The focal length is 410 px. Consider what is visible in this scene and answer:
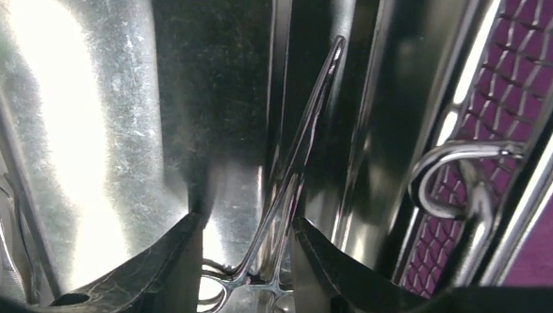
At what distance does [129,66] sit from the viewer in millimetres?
123

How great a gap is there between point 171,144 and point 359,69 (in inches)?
2.60

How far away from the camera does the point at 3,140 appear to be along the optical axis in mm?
135

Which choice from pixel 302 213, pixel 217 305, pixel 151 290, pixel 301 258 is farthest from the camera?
pixel 217 305

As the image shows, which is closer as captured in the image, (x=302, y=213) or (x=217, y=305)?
(x=302, y=213)

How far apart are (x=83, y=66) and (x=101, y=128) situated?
0.071 feet

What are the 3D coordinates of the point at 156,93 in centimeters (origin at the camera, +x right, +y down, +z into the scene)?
(-3.8, -2.0, 12.9)

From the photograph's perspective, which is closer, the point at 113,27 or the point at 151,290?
the point at 151,290

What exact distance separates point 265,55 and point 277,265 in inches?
3.46

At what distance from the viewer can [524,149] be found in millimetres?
70

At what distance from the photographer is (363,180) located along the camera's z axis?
0.463ft

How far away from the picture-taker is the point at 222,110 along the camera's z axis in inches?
5.22

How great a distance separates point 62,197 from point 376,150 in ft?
0.377

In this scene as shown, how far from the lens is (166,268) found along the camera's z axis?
0.091m

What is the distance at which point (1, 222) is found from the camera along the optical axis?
15.3 centimetres

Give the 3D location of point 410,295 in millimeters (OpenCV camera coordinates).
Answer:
(26, 27, 78)

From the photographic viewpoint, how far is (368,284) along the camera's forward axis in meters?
0.084

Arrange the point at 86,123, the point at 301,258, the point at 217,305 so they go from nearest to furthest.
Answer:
the point at 301,258 < the point at 86,123 < the point at 217,305

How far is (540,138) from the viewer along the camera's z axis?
0.065m

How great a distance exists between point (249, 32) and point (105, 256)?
11.1 centimetres

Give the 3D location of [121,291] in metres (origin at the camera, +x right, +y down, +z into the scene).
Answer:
(-0.030, 0.026, 0.076)

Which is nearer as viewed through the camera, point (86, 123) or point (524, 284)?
point (86, 123)

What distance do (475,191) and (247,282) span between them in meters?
0.119
